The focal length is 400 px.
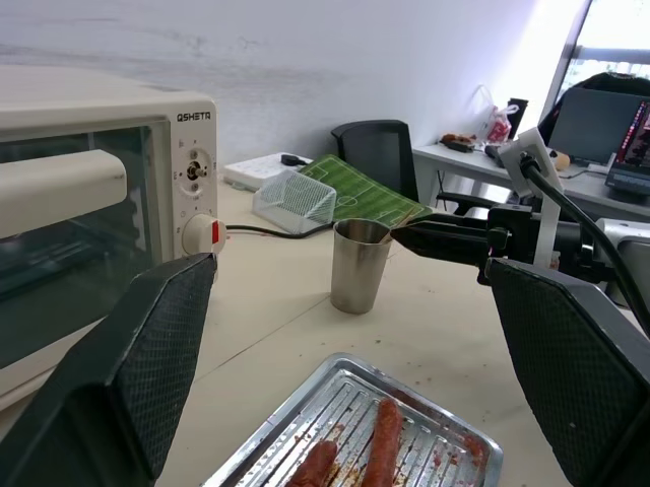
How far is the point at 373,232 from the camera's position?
43.2 cm

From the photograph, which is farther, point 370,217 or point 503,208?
point 370,217

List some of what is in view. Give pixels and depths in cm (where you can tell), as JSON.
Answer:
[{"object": "laptop", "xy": [584, 126]}, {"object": "bright window", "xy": [614, 35]}, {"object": "wall", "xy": [335, 60], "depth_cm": 93.6}, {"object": "desk", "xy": [463, 162]}]

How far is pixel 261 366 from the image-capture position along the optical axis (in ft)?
1.081

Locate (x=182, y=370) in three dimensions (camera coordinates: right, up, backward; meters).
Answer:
(-0.027, -0.024, -0.077)

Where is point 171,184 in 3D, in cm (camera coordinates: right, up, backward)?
(-11.1, 4.5, -28.9)

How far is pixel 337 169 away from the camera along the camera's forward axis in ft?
2.531

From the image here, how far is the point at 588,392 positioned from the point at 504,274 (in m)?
0.034

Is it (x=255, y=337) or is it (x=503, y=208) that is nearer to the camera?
(x=503, y=208)

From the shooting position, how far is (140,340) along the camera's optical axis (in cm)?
6.2

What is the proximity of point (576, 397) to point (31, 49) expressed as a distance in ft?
2.108

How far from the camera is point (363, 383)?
0.320 metres

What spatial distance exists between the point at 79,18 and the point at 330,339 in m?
0.523

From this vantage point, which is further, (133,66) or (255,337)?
(133,66)

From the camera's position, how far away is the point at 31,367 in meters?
0.232

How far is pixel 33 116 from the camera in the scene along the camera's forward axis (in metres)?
0.205

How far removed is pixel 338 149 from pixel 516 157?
0.744 meters

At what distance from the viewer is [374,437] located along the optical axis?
267mm
